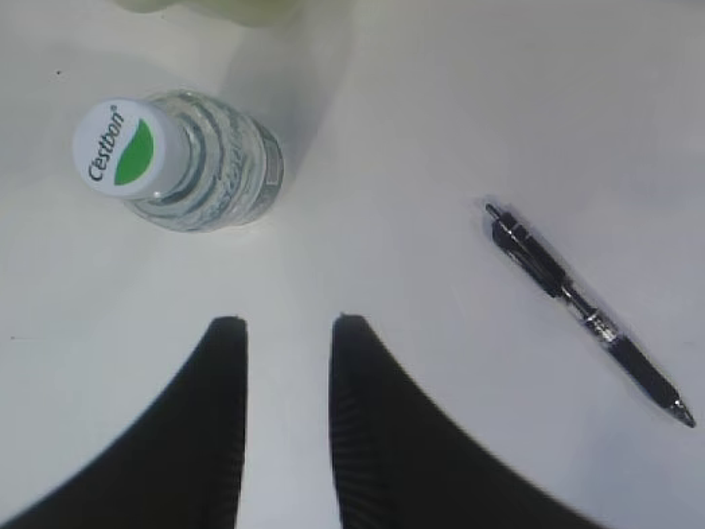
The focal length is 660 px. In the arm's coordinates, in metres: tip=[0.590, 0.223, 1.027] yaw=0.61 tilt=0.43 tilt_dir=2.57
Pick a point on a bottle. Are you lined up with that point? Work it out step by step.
Bottle: at (189, 162)
Spot straight below the gripper: (359, 261)
Error right in the image ~ -0.049 m
Error up in the image ~ 0.044 m
Image right, in the arm's axes = (cos(yaw), sin(yaw)) = (cos(0.61), sin(0.61)) = (0.820, 0.573)
Image up, in the arm's axes = (-sin(yaw), cos(yaw)) = (-0.573, 0.820)
Move = error right * image right + error up * image up = -0.049 * (0.820, 0.573) + 0.044 * (-0.573, 0.820) = (-0.065, 0.008) m
Target = tip + move = (0.590, 0.223) + (-0.065, 0.008) = (0.525, 0.231) m
Length of the move = sqrt((-0.065)**2 + 0.008**2) = 0.065 m
Lined up (within 0.02 m)? 0.065 >= 0.02, so no
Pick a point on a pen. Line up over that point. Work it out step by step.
Pen: at (511, 236)
Spot straight below the gripper: (359, 261)
Error right in the image ~ 0.080 m
Error up in the image ~ 0.016 m
Image right, in the arm's axes = (cos(yaw), sin(yaw)) = (cos(0.61), sin(0.61)) = (0.820, 0.573)
Image up, in the arm's axes = (-sin(yaw), cos(yaw)) = (-0.573, 0.820)
Move = error right * image right + error up * image up = 0.080 * (0.820, 0.573) + 0.016 * (-0.573, 0.820) = (0.056, 0.059) m
Target = tip + move = (0.590, 0.223) + (0.056, 0.059) = (0.646, 0.282) m
Length of the move = sqrt(0.056**2 + 0.059**2) = 0.081 m
Lined up already (within 0.02 m)? 0.081 >= 0.02, so no
